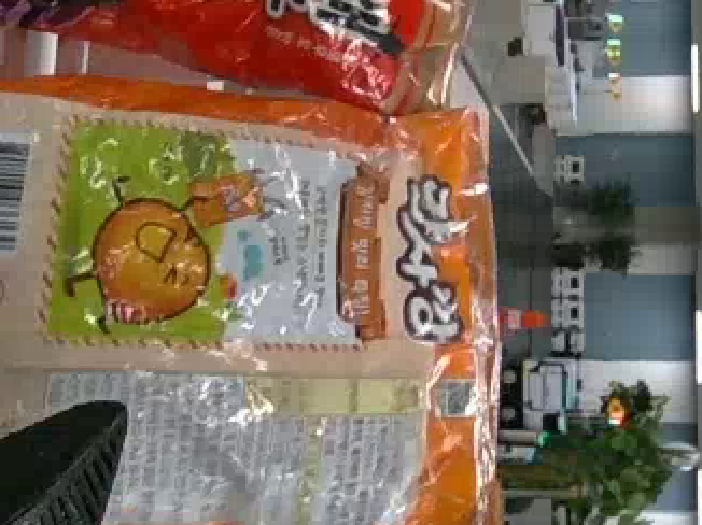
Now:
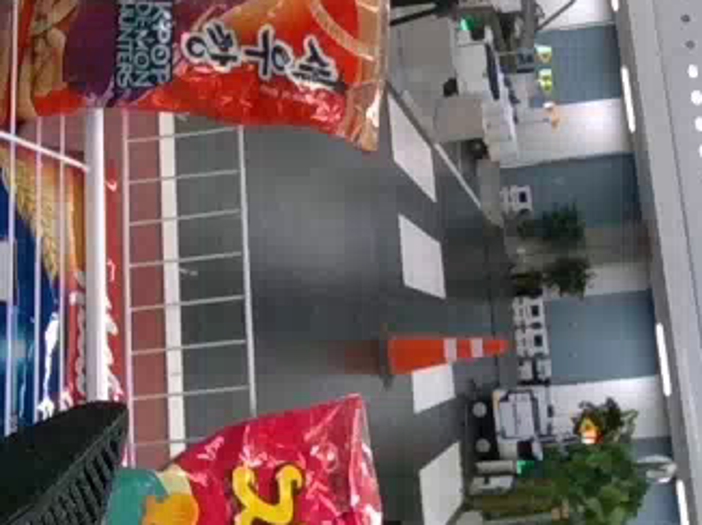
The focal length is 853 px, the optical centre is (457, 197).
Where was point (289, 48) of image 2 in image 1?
out of view
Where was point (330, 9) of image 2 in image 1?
out of view
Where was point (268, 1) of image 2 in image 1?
out of view
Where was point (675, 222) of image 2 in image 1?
out of view
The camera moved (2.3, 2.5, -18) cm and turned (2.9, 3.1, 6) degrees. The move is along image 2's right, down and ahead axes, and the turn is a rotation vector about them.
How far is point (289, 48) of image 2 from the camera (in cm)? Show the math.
Same point in image 1: out of view, so can't triangulate
Estimated depth ~ 50.9 cm
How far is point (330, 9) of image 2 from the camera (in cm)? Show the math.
Same point in image 1: out of view, so can't triangulate
Estimated depth ~ 51.7 cm
